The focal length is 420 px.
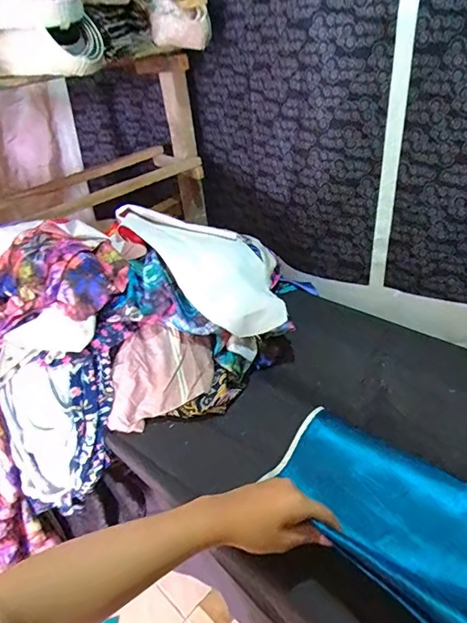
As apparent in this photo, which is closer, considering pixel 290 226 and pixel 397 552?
pixel 397 552

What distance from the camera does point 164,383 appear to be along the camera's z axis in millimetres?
628

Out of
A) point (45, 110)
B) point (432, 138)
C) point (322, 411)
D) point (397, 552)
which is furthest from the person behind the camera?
point (45, 110)

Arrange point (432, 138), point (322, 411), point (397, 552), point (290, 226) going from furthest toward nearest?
point (290, 226)
point (432, 138)
point (322, 411)
point (397, 552)

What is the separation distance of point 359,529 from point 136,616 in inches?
40.70

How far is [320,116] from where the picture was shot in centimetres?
81.8

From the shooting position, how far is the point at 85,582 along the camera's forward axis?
35.2cm

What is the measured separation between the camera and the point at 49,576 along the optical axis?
13.46 inches

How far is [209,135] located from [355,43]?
1.670 ft

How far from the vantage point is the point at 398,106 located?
2.453ft

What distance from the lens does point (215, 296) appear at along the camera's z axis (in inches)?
26.39

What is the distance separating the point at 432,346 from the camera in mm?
691

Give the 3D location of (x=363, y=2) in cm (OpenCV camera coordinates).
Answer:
(21.5, -51.2, 70.1)

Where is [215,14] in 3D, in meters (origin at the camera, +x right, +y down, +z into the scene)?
(-0.041, -0.692, 0.985)

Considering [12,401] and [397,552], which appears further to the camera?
[12,401]

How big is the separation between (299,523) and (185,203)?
3.095 ft

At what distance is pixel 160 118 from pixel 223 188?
0.335 meters

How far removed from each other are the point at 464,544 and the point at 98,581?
358mm

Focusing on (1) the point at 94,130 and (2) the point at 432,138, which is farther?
(1) the point at 94,130

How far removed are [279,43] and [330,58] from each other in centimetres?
13.2

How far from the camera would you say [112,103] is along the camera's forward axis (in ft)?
4.401

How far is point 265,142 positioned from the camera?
0.973m

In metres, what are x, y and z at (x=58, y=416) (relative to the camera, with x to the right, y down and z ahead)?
(-0.246, 0.147, 0.592)
